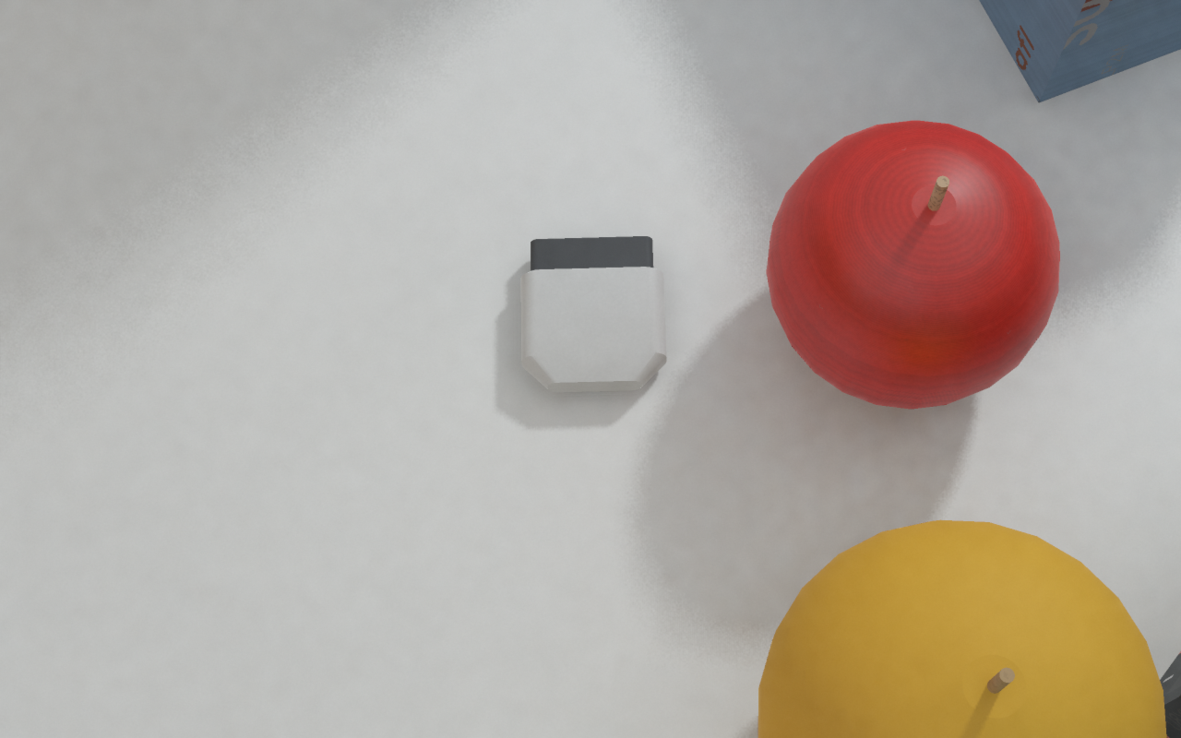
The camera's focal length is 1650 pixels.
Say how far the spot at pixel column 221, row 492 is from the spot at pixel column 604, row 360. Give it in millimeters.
91 mm.
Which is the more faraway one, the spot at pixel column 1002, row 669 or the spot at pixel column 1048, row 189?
The spot at pixel column 1048, row 189.
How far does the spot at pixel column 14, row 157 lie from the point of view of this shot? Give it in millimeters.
401 mm.
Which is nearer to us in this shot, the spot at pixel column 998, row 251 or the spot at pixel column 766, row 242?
The spot at pixel column 998, row 251.
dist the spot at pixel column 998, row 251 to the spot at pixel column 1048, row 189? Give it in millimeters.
73 mm.
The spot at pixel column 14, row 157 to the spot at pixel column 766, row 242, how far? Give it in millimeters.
184 mm.
